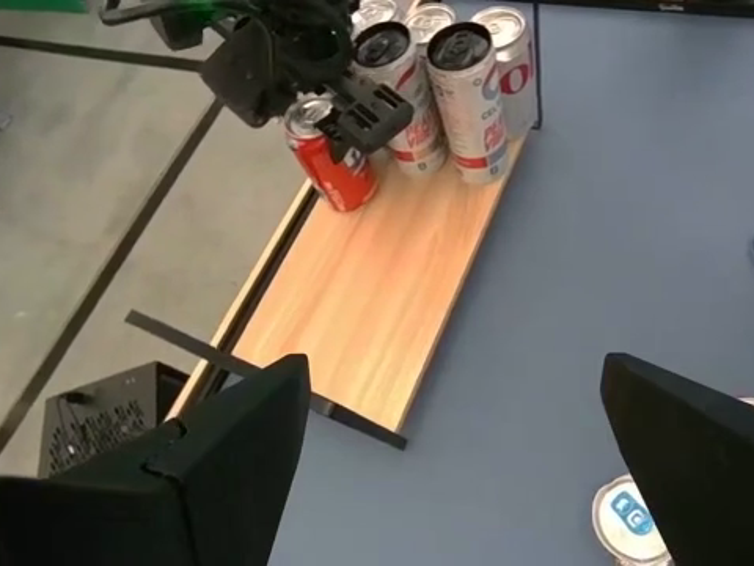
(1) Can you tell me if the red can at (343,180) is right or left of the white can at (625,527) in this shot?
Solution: left
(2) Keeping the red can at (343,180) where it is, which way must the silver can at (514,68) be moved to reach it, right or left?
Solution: left
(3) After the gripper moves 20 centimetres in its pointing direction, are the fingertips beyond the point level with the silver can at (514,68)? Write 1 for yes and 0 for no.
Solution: 0
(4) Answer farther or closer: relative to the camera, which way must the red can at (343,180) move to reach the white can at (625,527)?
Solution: closer
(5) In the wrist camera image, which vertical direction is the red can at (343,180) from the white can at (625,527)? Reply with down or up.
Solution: up
